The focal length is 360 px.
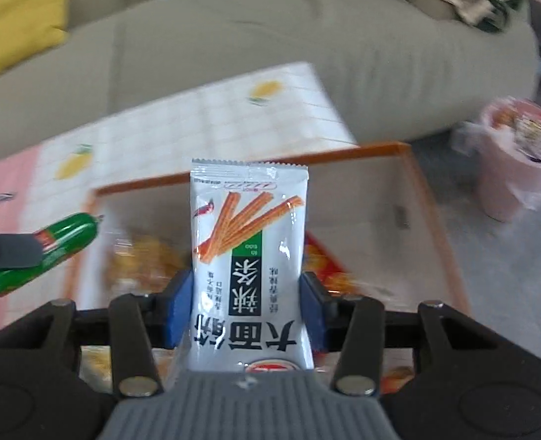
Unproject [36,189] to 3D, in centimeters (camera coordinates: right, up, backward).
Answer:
(-37.2, 4.3, -50.7)

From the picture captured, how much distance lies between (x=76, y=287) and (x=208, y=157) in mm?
270

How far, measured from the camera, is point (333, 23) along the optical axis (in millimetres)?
661

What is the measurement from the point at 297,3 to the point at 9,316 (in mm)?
804

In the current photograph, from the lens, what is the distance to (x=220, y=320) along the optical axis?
0.416 ft

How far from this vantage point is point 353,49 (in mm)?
650

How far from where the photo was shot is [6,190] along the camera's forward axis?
520mm

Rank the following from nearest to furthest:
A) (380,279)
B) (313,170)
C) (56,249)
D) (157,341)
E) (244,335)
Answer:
(157,341)
(244,335)
(56,249)
(313,170)
(380,279)

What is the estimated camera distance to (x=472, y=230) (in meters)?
0.81

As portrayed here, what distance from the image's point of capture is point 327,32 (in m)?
0.65

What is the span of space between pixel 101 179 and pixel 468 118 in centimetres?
77.5

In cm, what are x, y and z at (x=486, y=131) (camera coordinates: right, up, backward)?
(45.6, 17.4, -66.7)

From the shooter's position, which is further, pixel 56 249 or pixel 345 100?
pixel 345 100

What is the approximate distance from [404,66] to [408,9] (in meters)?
0.17

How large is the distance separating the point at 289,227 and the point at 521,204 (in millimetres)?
813

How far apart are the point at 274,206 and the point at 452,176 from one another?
0.88m

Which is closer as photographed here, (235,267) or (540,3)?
(235,267)

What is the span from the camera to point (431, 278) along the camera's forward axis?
282 mm

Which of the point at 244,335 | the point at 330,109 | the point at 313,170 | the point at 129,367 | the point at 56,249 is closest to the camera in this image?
the point at 129,367

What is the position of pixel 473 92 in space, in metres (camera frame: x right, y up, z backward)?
(0.466, 0.277, -0.714)

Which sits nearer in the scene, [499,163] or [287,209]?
[287,209]

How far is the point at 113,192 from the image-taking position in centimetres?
31.9

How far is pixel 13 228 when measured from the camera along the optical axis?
46.3 cm
